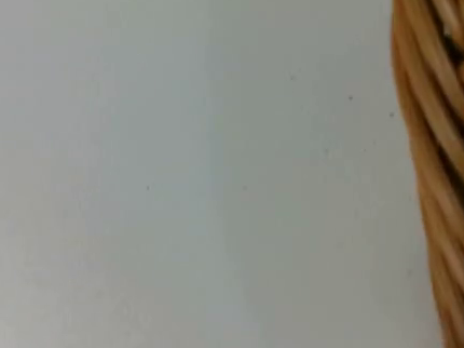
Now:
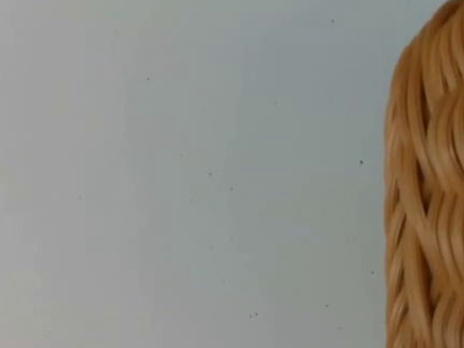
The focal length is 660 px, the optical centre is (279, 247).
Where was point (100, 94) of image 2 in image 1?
[143, 13]
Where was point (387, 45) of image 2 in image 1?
out of view
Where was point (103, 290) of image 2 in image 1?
[214, 324]
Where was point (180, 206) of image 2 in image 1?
[308, 166]
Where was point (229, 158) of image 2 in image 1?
[374, 63]
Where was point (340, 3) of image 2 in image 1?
out of view
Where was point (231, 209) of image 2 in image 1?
[395, 149]
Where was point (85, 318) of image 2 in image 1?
out of view
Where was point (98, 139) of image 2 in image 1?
[156, 88]
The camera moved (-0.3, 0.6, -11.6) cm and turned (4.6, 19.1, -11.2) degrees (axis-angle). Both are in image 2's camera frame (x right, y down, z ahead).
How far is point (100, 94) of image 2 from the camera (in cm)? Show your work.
In image 1: (143, 13)
Lens distortion: small
Without the rotation = (143, 13) rotated by (-4.6, -19.1, 11.2) degrees = (-53, 0)
Parallax in x = -53 - 100 = -153 px
Pixels from centre = -53 - 279 = -332 px
Depth = (focal length * move right - pixels from centre * move ahead) / parallax = (660 * (-0.3) - (-332) * (-11.6)) / (-153) = (-198 - 3851.2) / (-153) = -4049.2 / (-153) = 26.5 cm
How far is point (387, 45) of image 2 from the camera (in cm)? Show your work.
In image 1: out of view, so can't triangulate
Depth by eye ≈ 30.4 cm
